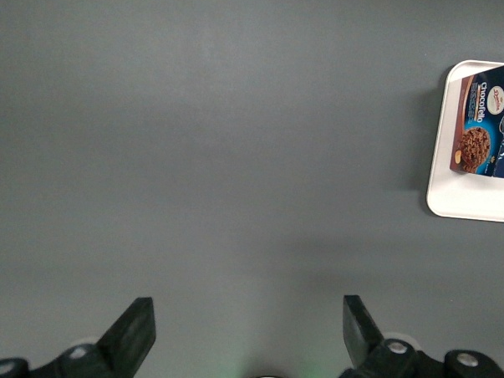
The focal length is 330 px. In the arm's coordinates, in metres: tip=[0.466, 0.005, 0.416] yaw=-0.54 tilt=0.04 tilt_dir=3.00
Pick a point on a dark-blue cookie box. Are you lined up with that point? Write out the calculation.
Dark-blue cookie box: at (493, 122)
Going straight down, the gripper lands at: (269, 181)
Gap right in the picture ≈ 0.294 m
Gap up in the picture ≈ 0.093 m
Picture right, in the arm's axes = (cos(yaw), sin(yaw)) = (cos(-0.54), sin(-0.54)) = (0.858, -0.514)
Picture up, in the arm's axes = (-sin(yaw), cos(yaw)) = (0.514, 0.858)
Move = gap right * picture right + gap up * picture up = 0.294 * (0.858, -0.514) + 0.093 * (0.514, 0.858) = (0.300, -0.071) m
New position = tip + move = (0.466, 0.005) + (0.300, -0.071) = (0.766, -0.066) m
Distance to move = sqrt(0.300^2 + (-0.071)^2) = 0.308 m
Lined up (within 0.02 m)? 0.308 >= 0.02, so no
